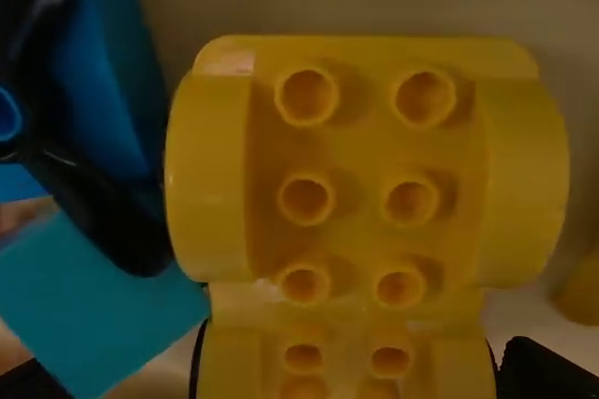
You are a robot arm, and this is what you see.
To drag a selection box from the center of the blue block at (96, 71) to the center of the black propeller at (90, 205) in top-origin pixel coordinates, would the y displacement be negative or positive? Answer: positive
If this picture were projected onto a translucent screen, which side would the teal block at (96, 308) be on for someone watching from behind it: right or left? Answer: right
